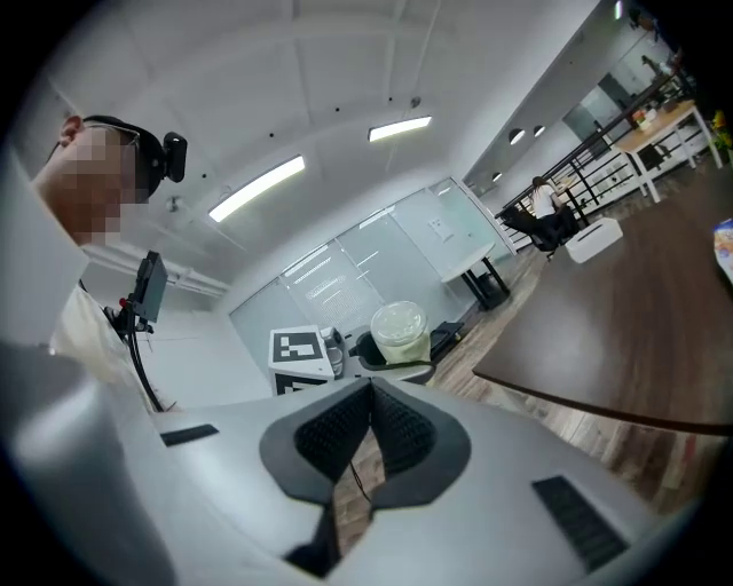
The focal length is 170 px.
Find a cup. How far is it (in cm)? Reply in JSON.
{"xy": [399, 331], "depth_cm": 18.3}
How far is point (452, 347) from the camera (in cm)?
221.9
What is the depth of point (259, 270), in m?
2.639
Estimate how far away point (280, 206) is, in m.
2.760
